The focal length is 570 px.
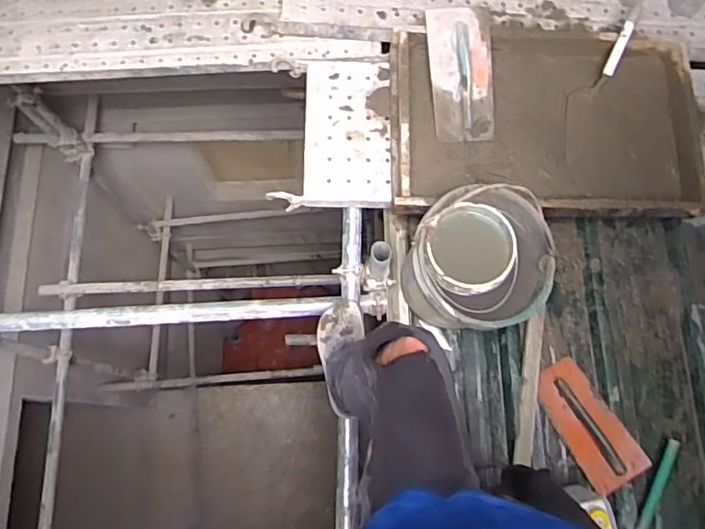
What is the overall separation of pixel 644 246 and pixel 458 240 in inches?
25.24

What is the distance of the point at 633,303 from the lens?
1568 millimetres

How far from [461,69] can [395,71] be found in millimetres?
176

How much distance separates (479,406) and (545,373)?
0.200 meters

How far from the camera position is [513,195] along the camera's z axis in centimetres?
125.1

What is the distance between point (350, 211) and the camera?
4.975 feet

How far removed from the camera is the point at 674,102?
147.5 cm

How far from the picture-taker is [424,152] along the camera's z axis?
1.491 meters

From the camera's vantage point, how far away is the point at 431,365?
882mm

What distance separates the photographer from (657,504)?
1.443m

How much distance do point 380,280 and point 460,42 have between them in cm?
64.1

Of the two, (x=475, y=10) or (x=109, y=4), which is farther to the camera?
(x=109, y=4)

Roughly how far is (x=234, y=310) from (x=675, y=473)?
1.229m

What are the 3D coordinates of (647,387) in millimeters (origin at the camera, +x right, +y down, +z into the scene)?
(795, 332, 1523)

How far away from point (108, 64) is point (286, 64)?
488 millimetres

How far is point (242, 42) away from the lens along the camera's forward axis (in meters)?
1.594

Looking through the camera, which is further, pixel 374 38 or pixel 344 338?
pixel 374 38

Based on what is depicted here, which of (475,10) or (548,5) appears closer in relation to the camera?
(475,10)

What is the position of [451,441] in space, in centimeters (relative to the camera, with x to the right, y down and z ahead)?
(13.9, 24.5, 80.2)

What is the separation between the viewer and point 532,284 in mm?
1304

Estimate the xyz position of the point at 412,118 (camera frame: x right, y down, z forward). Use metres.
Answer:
(0.159, -0.386, 1.493)
